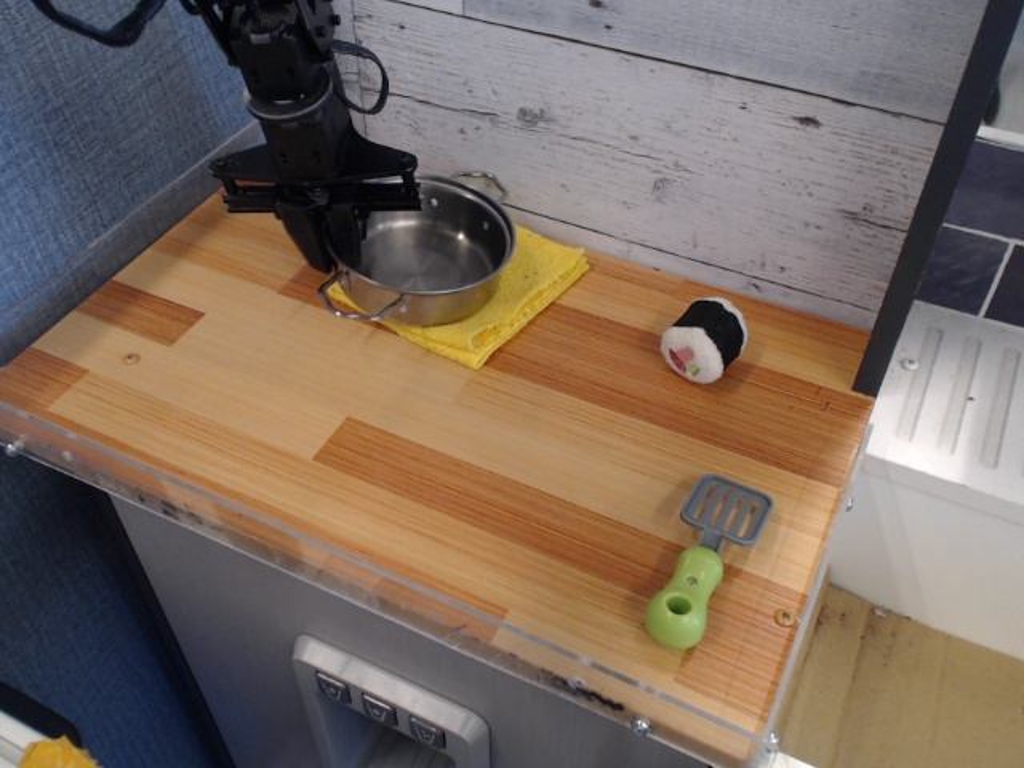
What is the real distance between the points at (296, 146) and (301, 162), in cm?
1.0
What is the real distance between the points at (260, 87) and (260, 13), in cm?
3.0
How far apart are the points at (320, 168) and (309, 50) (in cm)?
5.8
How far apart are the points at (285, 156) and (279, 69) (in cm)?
4.9
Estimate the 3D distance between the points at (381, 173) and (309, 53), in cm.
6.6
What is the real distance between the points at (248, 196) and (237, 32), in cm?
10.0
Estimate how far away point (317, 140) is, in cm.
45.1
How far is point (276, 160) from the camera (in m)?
0.463
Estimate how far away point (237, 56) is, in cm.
41.6
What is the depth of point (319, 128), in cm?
44.6
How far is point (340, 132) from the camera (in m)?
0.476
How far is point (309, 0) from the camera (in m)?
0.401
